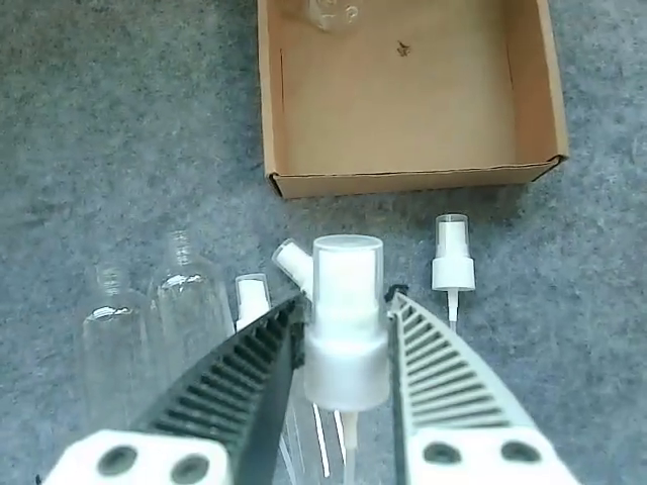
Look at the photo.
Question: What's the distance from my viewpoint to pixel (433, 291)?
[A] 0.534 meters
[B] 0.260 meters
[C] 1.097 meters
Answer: B

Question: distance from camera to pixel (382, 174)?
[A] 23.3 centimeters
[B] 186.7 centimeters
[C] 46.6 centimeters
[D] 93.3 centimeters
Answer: A

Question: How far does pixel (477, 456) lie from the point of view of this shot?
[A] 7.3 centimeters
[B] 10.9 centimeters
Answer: A

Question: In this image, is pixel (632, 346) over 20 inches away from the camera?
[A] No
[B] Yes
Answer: A

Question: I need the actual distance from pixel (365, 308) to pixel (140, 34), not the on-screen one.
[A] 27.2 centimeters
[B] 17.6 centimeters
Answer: A

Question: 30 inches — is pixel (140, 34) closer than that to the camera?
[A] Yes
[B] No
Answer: A

